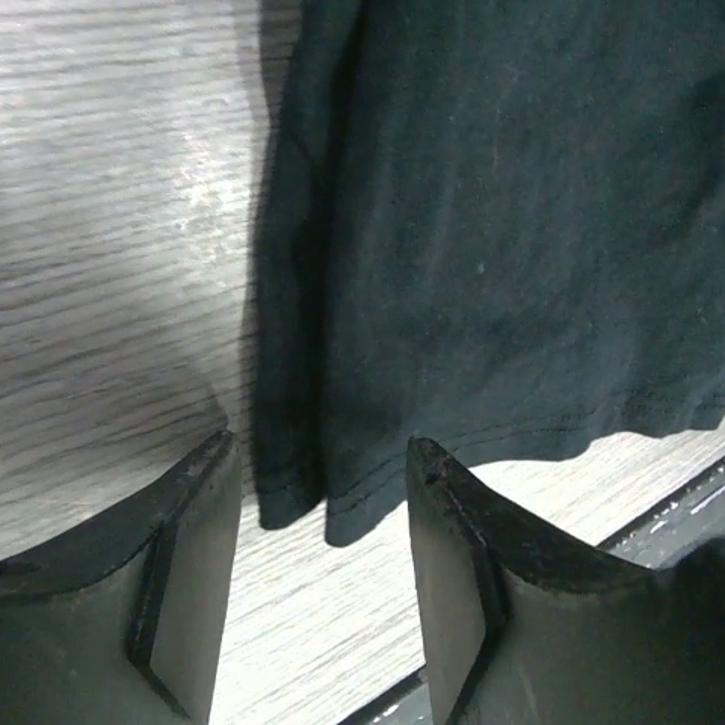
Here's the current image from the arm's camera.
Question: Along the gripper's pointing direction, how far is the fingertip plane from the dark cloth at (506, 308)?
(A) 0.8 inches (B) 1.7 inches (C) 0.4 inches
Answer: B

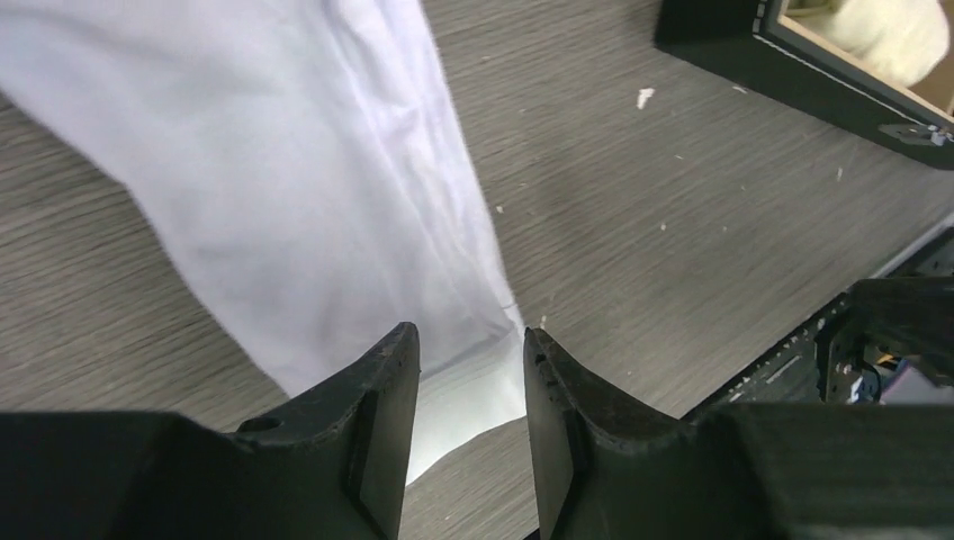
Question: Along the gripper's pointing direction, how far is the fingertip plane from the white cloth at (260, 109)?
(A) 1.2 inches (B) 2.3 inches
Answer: A

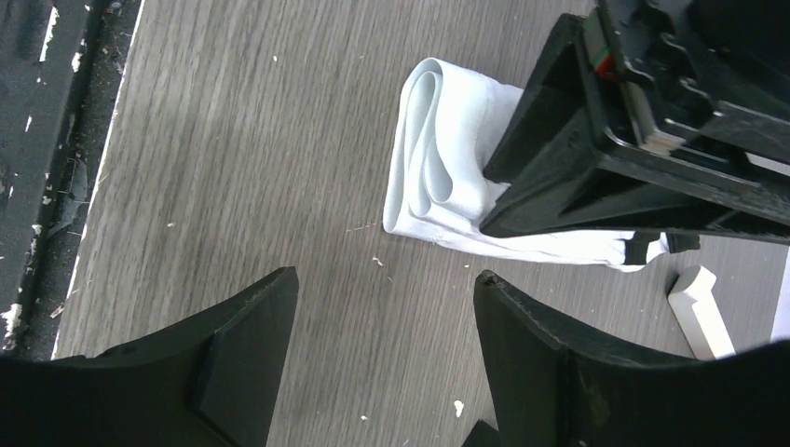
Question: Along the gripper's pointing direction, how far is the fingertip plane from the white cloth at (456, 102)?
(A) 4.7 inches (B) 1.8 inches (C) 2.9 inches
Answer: C

